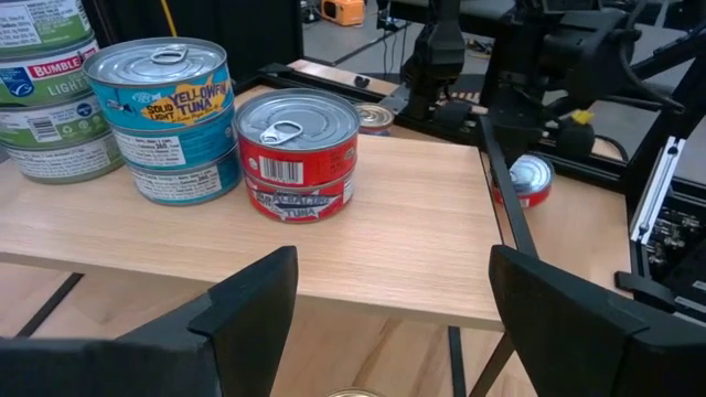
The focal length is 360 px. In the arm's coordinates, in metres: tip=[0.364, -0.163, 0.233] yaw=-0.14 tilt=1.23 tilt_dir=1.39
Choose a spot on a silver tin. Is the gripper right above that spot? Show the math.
Silver tin: pixel (314, 117)
Where the gripper would land: below the picture
Error right in the picture ≈ -0.036 m
Error up in the picture ≈ 0.161 m
Picture right, in the arm's axes = (cos(yaw), sin(yaw)) = (cos(-0.14), sin(-0.14)) = (0.990, -0.140)
Picture up, in the arm's axes = (-sin(yaw), cos(yaw)) = (0.140, 0.990)
Move = error right × picture right + error up × picture up = -0.036 × (0.990, -0.140) + 0.161 × (0.140, 0.990) = (-0.013, 0.164) m
Target = tip + move = (0.364, -0.163) + (-0.013, 0.164) = (0.351, 0.001) m
Length of the move = √((-0.013)² + 0.164²) = 0.165 m
Lined up (within 0.02 m)? 0.165 ≥ 0.02, so no
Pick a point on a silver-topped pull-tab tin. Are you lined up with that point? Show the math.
Silver-topped pull-tab tin: pixel (285, 130)
Where the gripper would land: below the picture
Error right in the picture ≈ -0.053 m
Error up in the picture ≈ 0.143 m
Picture right, in the arm's axes = (cos(yaw), sin(yaw)) = (cos(-0.14), sin(-0.14)) = (0.990, -0.140)
Picture up, in the arm's axes = (-sin(yaw), cos(yaw)) = (0.140, 0.990)
Move = error right × picture right + error up × picture up = -0.053 × (0.990, -0.140) + 0.143 × (0.140, 0.990) = (-0.032, 0.149) m
Target = tip + move = (0.364, -0.163) + (-0.032, 0.149) = (0.332, -0.014) m
Length of the move = √((-0.032)² + 0.149²) = 0.152 m
Lined up (within 0.02 m)? 0.152 ≥ 0.02, so no
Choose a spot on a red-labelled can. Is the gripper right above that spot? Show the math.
Red-labelled can: pixel (531, 170)
Where the gripper would land: below the picture
Error right in the picture ≈ 0.247 m
Error up in the picture ≈ 0.330 m
Picture right, in the arm's axes = (cos(yaw), sin(yaw)) = (cos(-0.14), sin(-0.14)) = (0.990, -0.140)
Picture up, in the arm's axes = (-sin(yaw), cos(yaw)) = (0.140, 0.990)
Move = error right × picture right + error up × picture up = 0.247 × (0.990, -0.140) + 0.330 × (0.140, 0.990) = (0.291, 0.292) m
Target = tip + move = (0.364, -0.163) + (0.291, 0.292) = (0.655, 0.129) m
Length of the move = √(0.291² + 0.292²) = 0.412 m
Lined up (within 0.02 m)? 0.412 ≥ 0.02, so no
